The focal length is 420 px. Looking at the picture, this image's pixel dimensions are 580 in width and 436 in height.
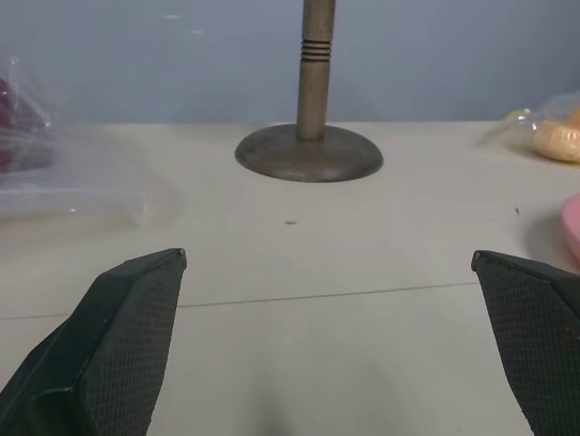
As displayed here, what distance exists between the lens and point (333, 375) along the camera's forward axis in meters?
0.193

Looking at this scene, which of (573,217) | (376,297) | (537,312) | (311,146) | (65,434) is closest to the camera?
(65,434)

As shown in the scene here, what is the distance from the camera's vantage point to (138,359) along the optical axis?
7.2 centimetres

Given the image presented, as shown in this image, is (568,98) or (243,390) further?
(568,98)

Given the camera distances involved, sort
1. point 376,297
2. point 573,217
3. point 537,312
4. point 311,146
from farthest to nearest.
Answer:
point 311,146 → point 573,217 → point 376,297 → point 537,312

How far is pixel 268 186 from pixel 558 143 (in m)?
0.345

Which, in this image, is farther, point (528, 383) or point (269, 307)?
point (269, 307)

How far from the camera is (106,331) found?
0.208 ft

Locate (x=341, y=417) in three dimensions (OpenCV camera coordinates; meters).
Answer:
(0.021, 0.083, 0.173)

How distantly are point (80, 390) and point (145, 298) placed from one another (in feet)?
0.075

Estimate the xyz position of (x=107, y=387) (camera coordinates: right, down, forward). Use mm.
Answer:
(-27, 25, 62)

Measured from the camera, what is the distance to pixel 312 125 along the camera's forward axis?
479 mm

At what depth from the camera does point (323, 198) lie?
15.03 inches

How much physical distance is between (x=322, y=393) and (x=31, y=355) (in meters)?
0.144

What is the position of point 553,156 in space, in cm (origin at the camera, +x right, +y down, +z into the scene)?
(31.3, -7.3, 49.8)

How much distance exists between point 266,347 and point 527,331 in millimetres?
148

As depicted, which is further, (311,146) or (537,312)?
(311,146)

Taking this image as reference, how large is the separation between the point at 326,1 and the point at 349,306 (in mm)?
311

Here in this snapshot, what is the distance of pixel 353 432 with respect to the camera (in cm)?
16.6

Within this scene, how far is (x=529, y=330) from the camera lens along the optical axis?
79mm

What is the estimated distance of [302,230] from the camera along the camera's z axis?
32.5cm

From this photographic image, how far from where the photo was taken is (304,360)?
20.1cm

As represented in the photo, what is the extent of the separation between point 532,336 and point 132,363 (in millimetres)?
73
